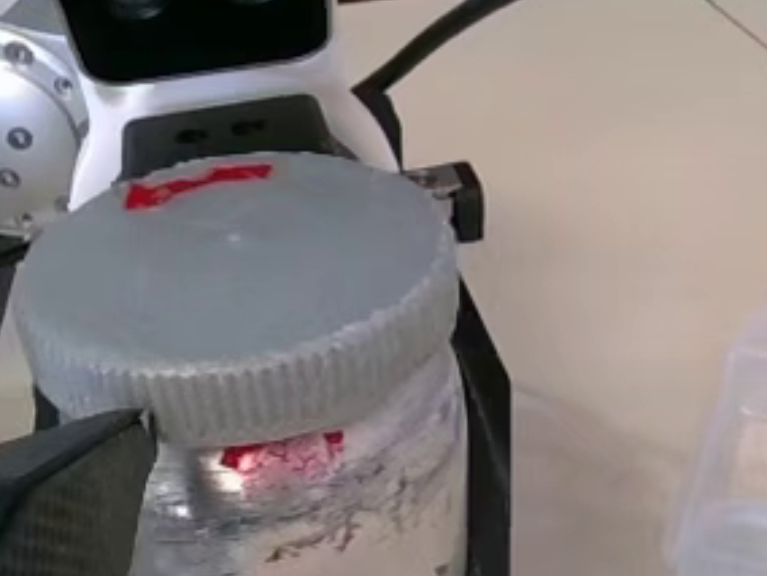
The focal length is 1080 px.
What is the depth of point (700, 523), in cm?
28.5
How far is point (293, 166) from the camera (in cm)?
13.9
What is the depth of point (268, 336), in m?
0.108
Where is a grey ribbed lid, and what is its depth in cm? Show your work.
Position in the image: (249, 298)
Endpoints: (17, 315), (456, 284)
Size in pixels = sqrt((456 - 17)^2 + (315 - 284)^2) = 440 px
True size: about 4.7 cm
Distance = focal length * true size / size in pixels = 1080 * 4.7 / 440 = 11.5 cm
